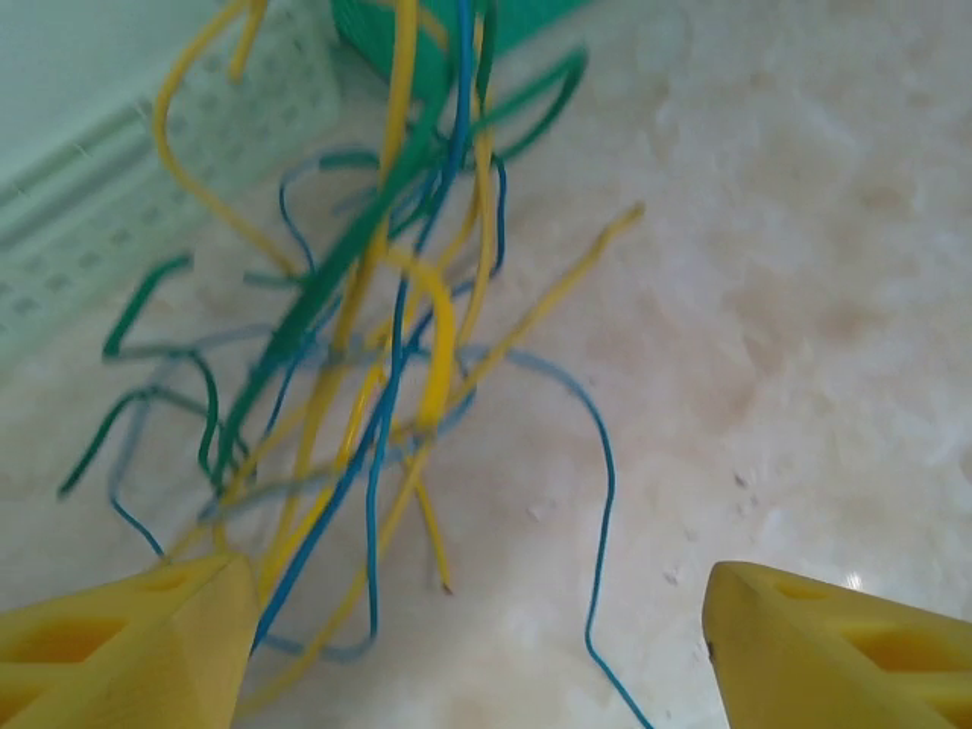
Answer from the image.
Based on the wrist camera, what up or down move of the end effector aligns it with the green basket near 366,23? [m]
=> Up 0.094 m.
Based on the wrist camera, what up or down move of the end effector aligns it with the white perforated plastic basket near 96,208? [m]
=> Up 0.029 m.
Which way is the green basket near 366,23 from the fingertips, left or right, and how far? [m]
=> Left 0.049 m.
need to line the fingers up with the white perforated plastic basket near 96,208, which way, left or right?
=> Left.
How far is the white perforated plastic basket near 96,208 from where the picture was taken? [m]
=> 0.222 m.
Measured only along the gripper's pointing direction, how far away from the fingertips is the green basket near 366,23? [m]
=> 0.223 m.
